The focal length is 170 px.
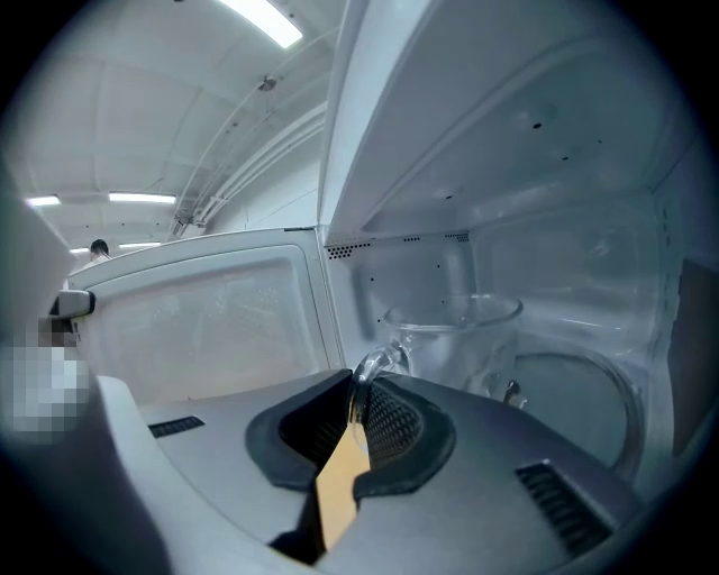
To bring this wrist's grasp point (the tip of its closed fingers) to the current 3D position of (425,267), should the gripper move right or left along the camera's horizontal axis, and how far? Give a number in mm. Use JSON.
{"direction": "right", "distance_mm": 122}

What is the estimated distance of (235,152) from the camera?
210.7cm

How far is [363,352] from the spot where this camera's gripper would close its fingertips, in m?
0.141

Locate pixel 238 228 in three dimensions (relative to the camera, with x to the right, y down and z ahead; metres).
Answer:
(-2.408, -1.139, 3.010)

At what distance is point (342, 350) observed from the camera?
0.231 m

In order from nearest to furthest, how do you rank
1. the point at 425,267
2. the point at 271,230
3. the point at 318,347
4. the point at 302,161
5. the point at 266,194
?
1. the point at 271,230
2. the point at 318,347
3. the point at 425,267
4. the point at 302,161
5. the point at 266,194

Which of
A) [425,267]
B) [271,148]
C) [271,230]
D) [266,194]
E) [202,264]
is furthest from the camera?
[266,194]

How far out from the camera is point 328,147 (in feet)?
0.259

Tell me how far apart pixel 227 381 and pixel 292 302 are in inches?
5.13

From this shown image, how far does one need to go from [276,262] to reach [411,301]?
207 mm

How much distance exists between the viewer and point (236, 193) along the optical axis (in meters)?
2.500

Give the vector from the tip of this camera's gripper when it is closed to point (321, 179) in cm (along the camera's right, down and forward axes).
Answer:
(-1.8, -13.0, 0.6)

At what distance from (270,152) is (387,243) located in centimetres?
259.4

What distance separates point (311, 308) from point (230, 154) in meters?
3.633

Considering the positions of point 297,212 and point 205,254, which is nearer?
point 205,254

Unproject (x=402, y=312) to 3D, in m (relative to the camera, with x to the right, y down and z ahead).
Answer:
(0.075, 0.046, 0.262)

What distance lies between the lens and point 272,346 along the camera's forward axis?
0.628 feet

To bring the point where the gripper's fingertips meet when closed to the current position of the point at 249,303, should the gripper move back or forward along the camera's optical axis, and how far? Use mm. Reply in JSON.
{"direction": "forward", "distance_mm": 72}

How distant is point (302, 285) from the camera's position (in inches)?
8.27

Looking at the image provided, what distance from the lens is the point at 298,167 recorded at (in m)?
2.205

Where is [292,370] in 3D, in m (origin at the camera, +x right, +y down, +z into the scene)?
(-0.083, 0.114, 0.203)

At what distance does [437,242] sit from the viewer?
0.271 meters

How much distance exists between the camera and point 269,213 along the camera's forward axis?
8.445 feet

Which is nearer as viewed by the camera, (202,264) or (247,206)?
(202,264)

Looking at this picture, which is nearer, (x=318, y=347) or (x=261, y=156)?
(x=318, y=347)

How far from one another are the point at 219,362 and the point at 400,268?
0.274 m

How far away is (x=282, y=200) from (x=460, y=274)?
283.0cm
